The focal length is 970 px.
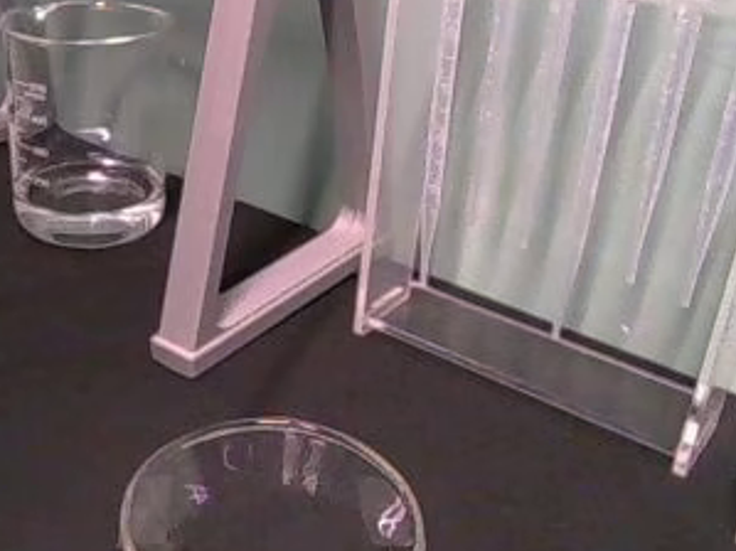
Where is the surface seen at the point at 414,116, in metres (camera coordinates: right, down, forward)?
(0.020, -0.071, 0.435)

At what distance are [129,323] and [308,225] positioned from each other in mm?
149

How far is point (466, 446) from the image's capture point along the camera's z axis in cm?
40.3

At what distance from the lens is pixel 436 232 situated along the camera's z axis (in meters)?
0.50

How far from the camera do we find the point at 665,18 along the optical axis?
0.40 meters

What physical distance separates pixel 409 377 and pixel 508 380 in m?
0.04

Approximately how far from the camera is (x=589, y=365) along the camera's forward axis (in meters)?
0.45

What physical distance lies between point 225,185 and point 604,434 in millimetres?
185

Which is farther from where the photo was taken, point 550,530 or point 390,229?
point 390,229

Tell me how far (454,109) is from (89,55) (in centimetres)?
17.8

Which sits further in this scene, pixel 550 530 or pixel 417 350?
pixel 417 350

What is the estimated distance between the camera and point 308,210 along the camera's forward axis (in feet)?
1.85

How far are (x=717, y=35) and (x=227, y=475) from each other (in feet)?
1.03

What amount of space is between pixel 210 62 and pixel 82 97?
0.11m

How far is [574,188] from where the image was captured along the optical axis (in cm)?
45.6

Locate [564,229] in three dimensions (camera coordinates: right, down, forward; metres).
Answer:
(0.090, -0.022, 0.470)

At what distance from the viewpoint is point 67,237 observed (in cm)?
50.8

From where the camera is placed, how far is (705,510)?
15.20 inches

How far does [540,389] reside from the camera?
435mm

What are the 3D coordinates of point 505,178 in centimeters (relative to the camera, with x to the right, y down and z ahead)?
(6.4, -4.7, 47.5)
